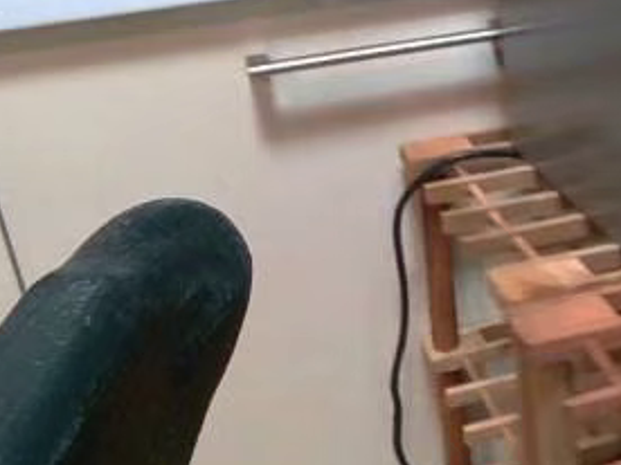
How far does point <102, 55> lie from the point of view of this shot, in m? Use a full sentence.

Relative to the camera, point <102, 55> sits at a depth of 0.630 m.

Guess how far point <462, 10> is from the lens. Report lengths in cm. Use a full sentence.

The camera sees point <462, 10> at a depth of 65.1 cm.

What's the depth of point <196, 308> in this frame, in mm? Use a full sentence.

Point <196, 308> sits 91 mm from the camera.

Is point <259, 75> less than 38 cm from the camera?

No

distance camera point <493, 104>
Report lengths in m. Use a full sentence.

The depth of point <493, 104> is 0.688 m.

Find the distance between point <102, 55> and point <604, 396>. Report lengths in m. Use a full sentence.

distance from point <102, 55> to point <604, 396> is roughly 0.398 m

